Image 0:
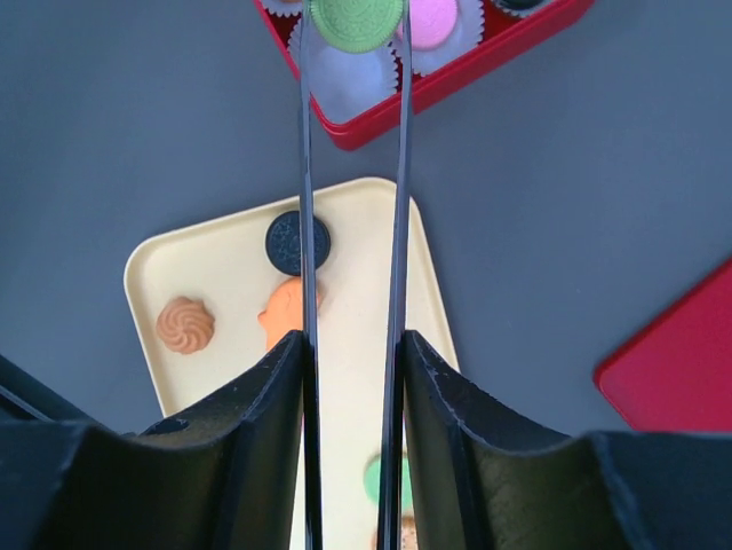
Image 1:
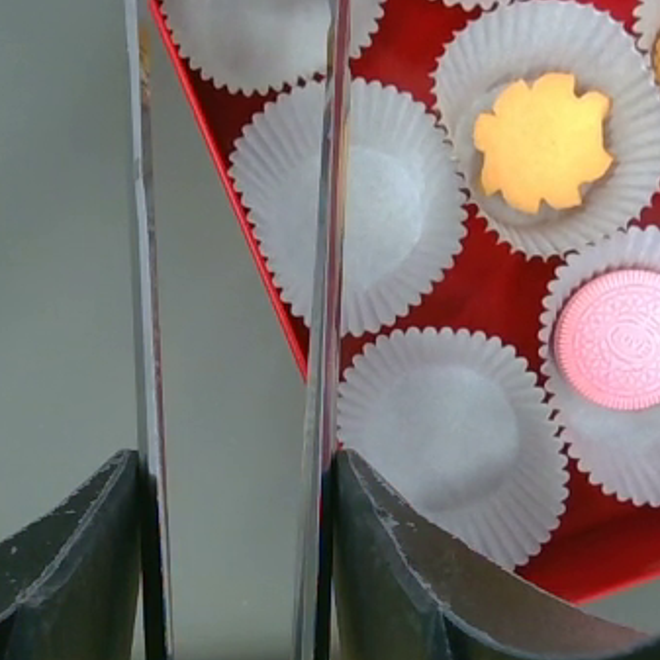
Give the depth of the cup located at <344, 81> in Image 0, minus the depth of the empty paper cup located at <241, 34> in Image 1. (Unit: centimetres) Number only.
6.7
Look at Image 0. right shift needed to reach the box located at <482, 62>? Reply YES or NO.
YES
